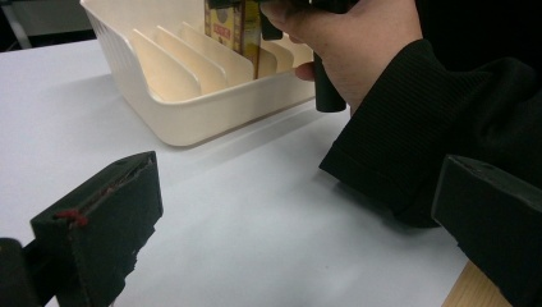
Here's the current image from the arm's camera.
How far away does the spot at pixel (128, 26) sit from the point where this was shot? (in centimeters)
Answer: 26.6
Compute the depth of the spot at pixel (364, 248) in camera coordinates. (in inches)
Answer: 7.2
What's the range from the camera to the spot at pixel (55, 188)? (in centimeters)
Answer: 19.6
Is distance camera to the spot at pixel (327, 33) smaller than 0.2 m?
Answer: Yes
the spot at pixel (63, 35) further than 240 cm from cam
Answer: No
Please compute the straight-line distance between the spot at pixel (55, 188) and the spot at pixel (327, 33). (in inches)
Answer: 8.4
